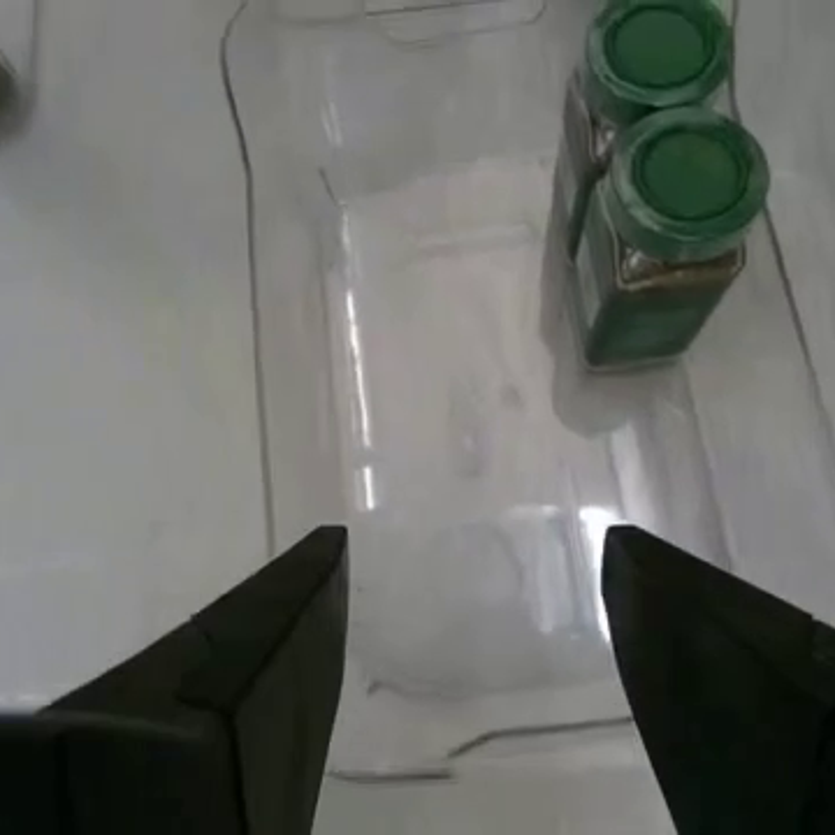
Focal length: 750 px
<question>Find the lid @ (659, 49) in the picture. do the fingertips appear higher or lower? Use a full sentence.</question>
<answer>In the picture, the fingertips appear lower than the lid @ (659, 49).</answer>
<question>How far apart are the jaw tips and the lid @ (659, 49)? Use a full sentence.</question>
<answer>The separation between the fingertips and the lid @ (659, 49) measures 19 centimeters.</answer>
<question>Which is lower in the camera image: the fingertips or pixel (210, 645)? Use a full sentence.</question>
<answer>Pixel (210, 645) is lower in the camera image.</answer>
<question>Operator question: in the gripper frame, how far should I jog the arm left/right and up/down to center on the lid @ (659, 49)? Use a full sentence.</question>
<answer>It's 7 centimeters to the right and 9 centimeters up in the gripper's frame.</answer>
